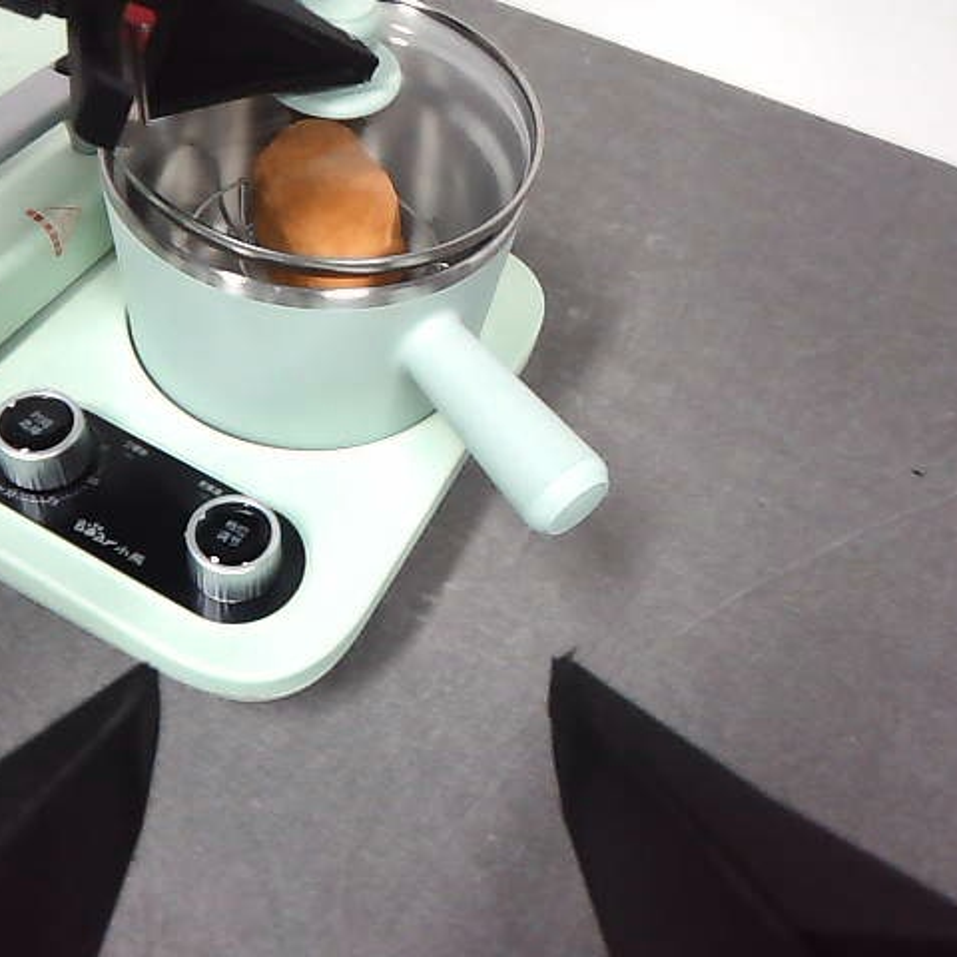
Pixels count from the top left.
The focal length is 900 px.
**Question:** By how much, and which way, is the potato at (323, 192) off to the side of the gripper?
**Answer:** 11 mm left

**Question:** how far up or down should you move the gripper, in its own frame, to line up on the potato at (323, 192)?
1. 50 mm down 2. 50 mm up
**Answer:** 2

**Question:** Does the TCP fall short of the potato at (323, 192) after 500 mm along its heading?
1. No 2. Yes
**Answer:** 1

